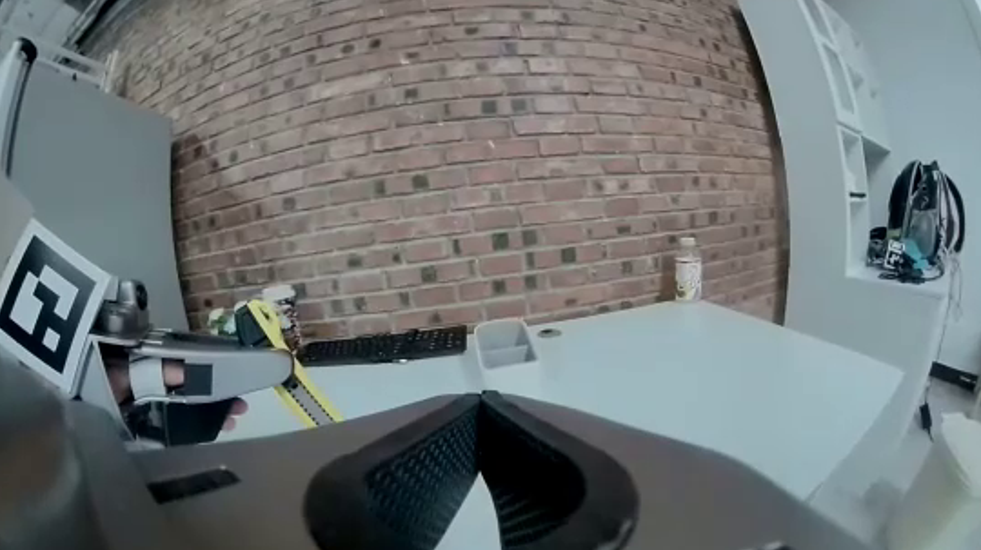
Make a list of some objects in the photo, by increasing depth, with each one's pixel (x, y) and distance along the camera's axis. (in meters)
black keyboard: [416, 343], 0.598 m
clear plastic bottle: [687, 258], 0.641 m

